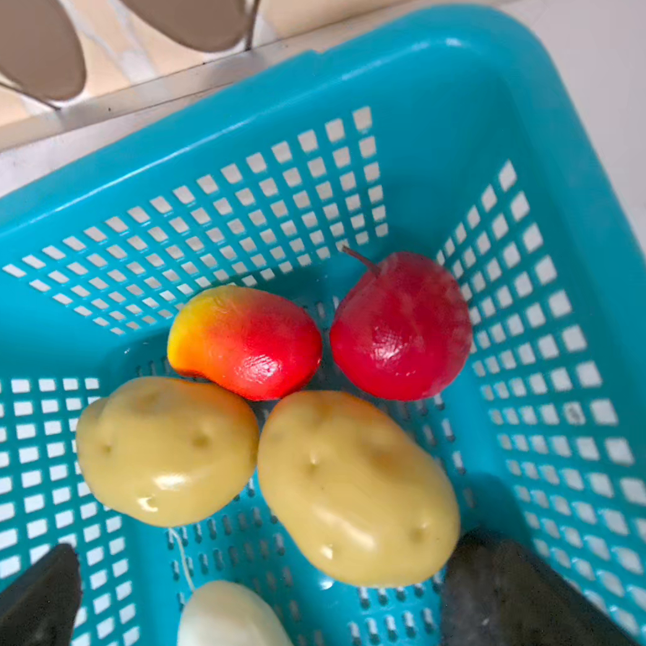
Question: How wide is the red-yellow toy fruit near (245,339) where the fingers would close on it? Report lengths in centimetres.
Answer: Approx. 4.7cm.

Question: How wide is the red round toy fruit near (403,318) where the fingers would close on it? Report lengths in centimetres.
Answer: Approx. 5.6cm.

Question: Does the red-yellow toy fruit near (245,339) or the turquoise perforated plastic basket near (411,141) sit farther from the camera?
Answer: The red-yellow toy fruit.

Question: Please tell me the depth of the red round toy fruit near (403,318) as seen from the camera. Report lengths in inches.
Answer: Approx. 6.6in.

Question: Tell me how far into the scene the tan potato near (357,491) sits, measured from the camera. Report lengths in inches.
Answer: Approx. 6.6in.

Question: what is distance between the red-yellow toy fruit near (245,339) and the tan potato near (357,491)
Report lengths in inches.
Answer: Approx. 3.1in.

